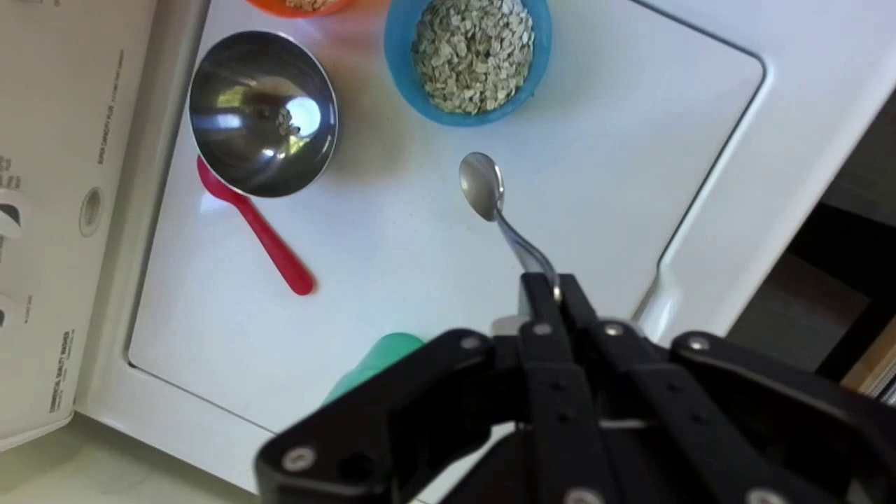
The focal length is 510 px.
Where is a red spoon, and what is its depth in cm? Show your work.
Position in the image: (273, 245)
Edge pixels: (197, 158), (311, 293)
Size in pixels = sqrt((311 - 197)^2 + (293 - 158)^2) = 177 px
Real size: about 15.4 cm
Distance = focal length * real size / size in pixels = 510 * 15.4 / 177 = 44.4 cm
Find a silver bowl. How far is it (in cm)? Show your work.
Position in the image: (227, 157)
Edge pixels: (249, 31), (277, 197)
Size in pixels = sqrt((277 - 249)^2 + (197 - 31)^2) = 168 px
Real size: about 12.1 cm
Distance = focal length * real size / size in pixels = 510 * 12.1 / 168 = 36.7 cm
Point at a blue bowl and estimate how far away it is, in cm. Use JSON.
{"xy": [396, 66], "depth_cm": 38.4}
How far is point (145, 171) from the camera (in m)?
0.46
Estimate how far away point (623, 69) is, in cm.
40.0
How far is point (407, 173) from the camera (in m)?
0.44
